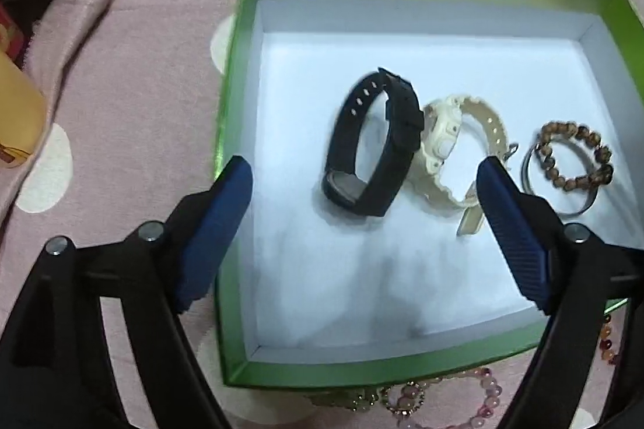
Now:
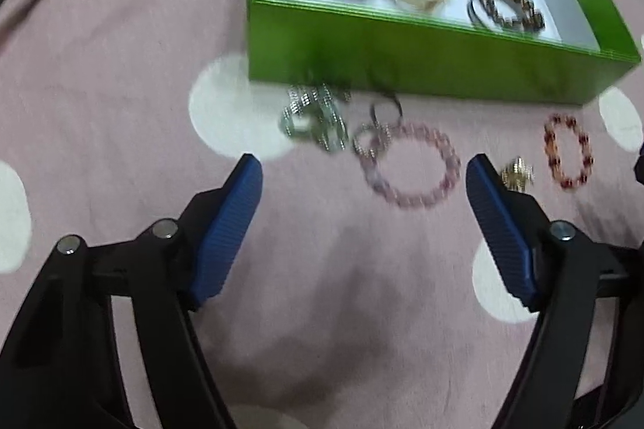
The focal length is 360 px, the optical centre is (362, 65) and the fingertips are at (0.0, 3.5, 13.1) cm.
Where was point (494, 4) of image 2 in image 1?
[554, 161]
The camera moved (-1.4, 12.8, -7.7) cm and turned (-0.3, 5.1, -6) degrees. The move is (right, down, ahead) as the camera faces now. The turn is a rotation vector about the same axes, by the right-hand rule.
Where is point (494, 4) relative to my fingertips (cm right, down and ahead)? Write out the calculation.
Same point in image 1: (554, 161)
Lens distortion: too large to triangulate
Depth by eye ≈ 29.7 cm
Right of the camera ≈ 11.6 cm
Down from the camera ≈ -5.3 cm
Offset = (right, down, depth) − fingertips = (11.6, -5.3, 29.7) − (0.0, 3.5, 13.1) = (11.6, -8.8, 16.6) cm
Would the fingertips close on that exact spot? no
